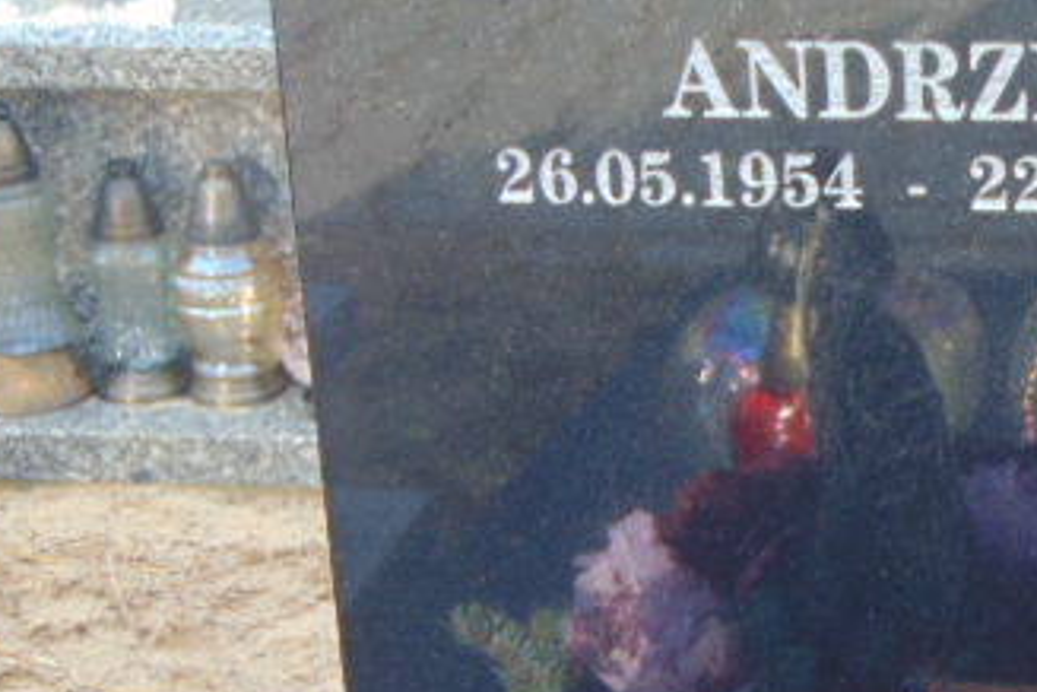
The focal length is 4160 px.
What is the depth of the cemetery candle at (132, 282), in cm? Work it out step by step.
Opposite edges: (110, 161), (144, 405)
Physical size ≈ 22.8 cm
Apparent size = √((144 - 110)² + (405 - 161)²) = 246 px
Depth = focal length × physical size / apparent size = 4160 × 22.8 / 246 = 385.6 cm
